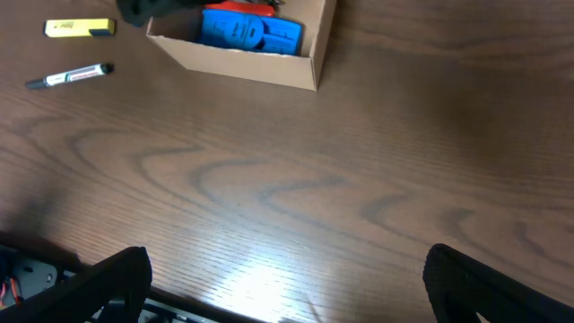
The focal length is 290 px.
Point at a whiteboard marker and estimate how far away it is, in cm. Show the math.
Pixel: (99, 70)
Edges: (26, 85), (113, 67)
Size in the image = √((113 − 26)² + (85 − 67)²) = 89 px
True size ≈ 14.0 cm
Distance from the camera = focal length × true size / size in the image = 290 × 14.0 / 89 = 45.6 cm
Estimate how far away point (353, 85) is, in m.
0.38
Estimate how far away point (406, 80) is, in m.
0.37
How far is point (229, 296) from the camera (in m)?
0.38
